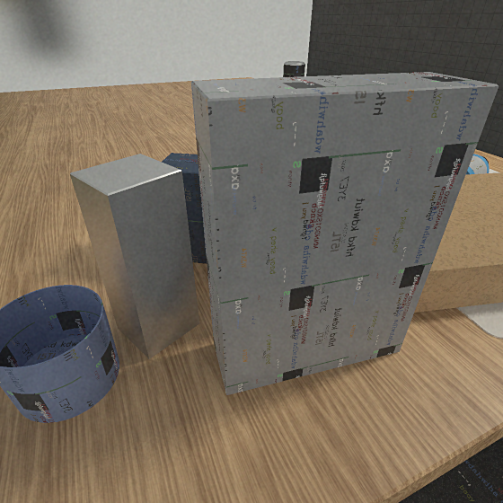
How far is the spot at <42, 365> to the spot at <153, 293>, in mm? approximately 78 millimeters
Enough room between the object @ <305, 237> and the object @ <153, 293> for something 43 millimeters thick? no
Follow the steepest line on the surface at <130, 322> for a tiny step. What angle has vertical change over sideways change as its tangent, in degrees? approximately 90 degrees
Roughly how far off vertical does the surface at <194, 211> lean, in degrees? approximately 0 degrees
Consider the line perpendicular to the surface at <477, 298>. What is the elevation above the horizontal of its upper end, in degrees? approximately 0 degrees
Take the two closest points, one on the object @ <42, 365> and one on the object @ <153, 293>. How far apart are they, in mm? approximately 12 millimeters
